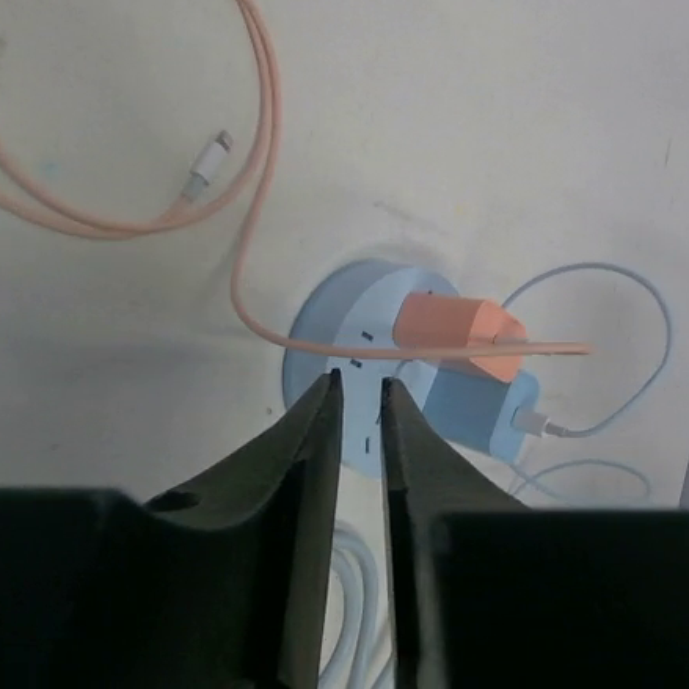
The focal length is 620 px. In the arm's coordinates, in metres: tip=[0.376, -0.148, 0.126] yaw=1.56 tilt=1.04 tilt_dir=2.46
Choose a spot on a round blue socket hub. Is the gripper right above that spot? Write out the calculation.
Round blue socket hub: pixel (350, 311)
Where the gripper would land: (150, 332)
Offset right in the picture ≈ 0.082 m
Offset up in the picture ≈ 0.003 m
Picture right, in the arm's axes = (cos(yaw), sin(yaw)) = (cos(1.56), sin(1.56)) = (0.011, 1.000)
Picture up, in the arm's axes = (-sin(yaw), cos(yaw)) = (-1.000, 0.011)
Move = offset right · picture right + offset up · picture up = 0.082 · (0.011, 1.000) + 0.003 · (-1.000, 0.011) = (-0.002, 0.082) m
Target = tip + move = (0.376, -0.148) + (-0.002, 0.082) = (0.374, -0.066) m
Length of the move = √((-0.002)² + 0.082²) = 0.082 m
Lined up (within 0.02 m)? 0.082 ≥ 0.02, so no
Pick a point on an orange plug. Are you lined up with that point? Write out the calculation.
Orange plug: pixel (430, 319)
Where the gripper would land: (150, 332)
Offset right in the picture ≈ 0.103 m
Offset up in the picture ≈ 0.000 m
Picture right, in the arm's axes = (cos(yaw), sin(yaw)) = (cos(1.56), sin(1.56)) = (0.011, 1.000)
Picture up, in the arm's axes = (-sin(yaw), cos(yaw)) = (-1.000, 0.011)
Move = offset right · picture right + offset up · picture up = 0.103 · (0.011, 1.000) + 0.000 · (-1.000, 0.011) = (0.001, 0.103) m
Target = tip + move = (0.376, -0.148) + (0.001, 0.103) = (0.377, -0.045) m
Length of the move = √(0.001² + 0.103²) = 0.103 m
Lined up (within 0.02 m)? 0.103 ≥ 0.02, so no
